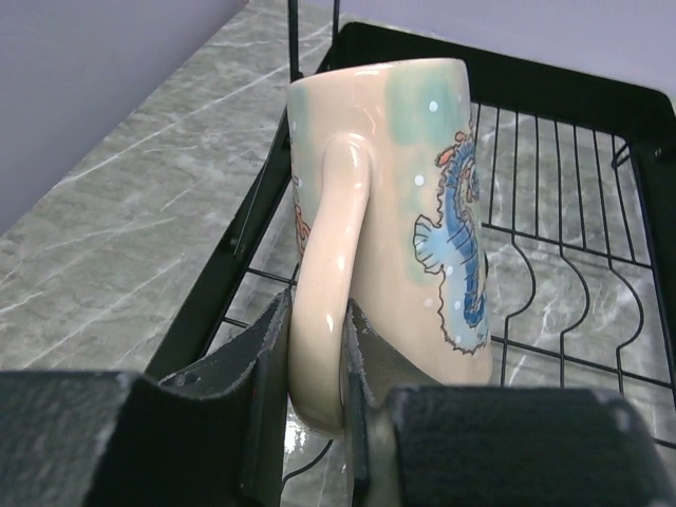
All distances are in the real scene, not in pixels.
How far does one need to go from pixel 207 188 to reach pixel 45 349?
16.1 centimetres

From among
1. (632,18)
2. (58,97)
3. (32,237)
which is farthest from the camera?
(632,18)

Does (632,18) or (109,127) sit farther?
(632,18)

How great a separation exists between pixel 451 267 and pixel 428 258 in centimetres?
1.1

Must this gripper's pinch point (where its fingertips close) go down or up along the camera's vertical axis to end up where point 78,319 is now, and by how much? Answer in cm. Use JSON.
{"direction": "down", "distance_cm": 2.4}

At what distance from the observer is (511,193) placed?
1.179 feet

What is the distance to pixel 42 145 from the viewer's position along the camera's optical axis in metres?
0.326

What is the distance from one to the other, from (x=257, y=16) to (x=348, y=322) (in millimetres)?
497

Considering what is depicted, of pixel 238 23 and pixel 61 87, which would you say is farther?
pixel 238 23

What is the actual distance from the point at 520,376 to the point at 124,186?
0.331 metres

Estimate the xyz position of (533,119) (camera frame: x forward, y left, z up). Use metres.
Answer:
(0.417, -0.201, 0.139)

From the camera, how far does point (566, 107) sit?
15.05 inches

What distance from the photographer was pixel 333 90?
0.139 m

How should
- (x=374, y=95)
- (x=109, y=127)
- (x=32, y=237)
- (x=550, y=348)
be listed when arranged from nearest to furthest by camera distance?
1. (x=374, y=95)
2. (x=550, y=348)
3. (x=32, y=237)
4. (x=109, y=127)

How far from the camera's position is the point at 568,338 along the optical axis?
0.936 feet

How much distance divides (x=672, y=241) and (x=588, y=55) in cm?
27.9

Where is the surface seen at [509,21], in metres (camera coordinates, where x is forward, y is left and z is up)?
(0.456, -0.193, 0.261)

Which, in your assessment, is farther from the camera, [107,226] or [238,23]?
[238,23]

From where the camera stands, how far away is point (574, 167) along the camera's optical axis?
383 mm

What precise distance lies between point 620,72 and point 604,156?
0.139 m

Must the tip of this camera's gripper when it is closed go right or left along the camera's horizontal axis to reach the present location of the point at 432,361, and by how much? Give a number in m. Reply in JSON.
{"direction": "right", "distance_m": 0.043}

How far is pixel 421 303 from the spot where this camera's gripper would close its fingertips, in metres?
0.039

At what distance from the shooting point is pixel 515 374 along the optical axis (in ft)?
0.883

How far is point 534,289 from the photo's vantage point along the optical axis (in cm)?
30.4

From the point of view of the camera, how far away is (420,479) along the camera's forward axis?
0.098 ft

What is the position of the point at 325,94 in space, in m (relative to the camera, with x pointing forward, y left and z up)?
(0.141, 0.004, 0.055)

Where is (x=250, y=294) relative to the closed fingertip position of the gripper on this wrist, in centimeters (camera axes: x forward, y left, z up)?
(14.1, 5.4, -0.9)
